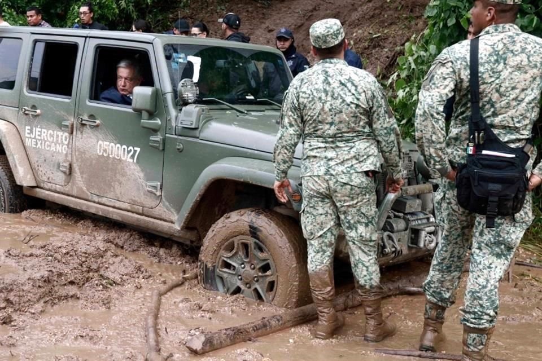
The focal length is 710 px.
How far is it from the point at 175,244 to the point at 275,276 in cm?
154

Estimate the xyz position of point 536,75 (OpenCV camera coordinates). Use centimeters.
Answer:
(131, -52, 349)

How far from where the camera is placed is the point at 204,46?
545 centimetres

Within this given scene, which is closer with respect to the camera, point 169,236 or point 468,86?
point 468,86

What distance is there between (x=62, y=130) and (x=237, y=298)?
2226mm

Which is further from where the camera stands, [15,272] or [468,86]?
[15,272]

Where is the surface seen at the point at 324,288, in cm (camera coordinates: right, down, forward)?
(32, 64, 419)

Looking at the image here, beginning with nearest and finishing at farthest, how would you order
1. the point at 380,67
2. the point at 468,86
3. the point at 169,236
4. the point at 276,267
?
the point at 468,86 < the point at 276,267 < the point at 169,236 < the point at 380,67

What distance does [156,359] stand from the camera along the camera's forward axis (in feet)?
12.7

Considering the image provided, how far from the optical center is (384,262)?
4633 mm

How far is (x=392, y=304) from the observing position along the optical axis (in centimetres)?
492

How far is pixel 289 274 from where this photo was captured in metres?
4.48

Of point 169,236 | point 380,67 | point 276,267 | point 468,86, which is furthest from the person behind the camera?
point 380,67

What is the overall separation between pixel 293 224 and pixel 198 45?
1.68 metres

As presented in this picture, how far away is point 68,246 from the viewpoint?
18.2ft

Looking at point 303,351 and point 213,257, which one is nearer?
point 303,351

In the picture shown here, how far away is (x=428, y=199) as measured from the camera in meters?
4.92

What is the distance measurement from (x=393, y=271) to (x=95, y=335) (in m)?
2.43

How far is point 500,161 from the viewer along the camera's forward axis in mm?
3461

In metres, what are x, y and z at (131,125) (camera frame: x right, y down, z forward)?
(-1.04, -0.41, 5.31)

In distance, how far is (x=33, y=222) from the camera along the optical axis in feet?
21.1

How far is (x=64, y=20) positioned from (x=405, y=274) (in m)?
9.26

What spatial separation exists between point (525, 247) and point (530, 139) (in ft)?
9.56
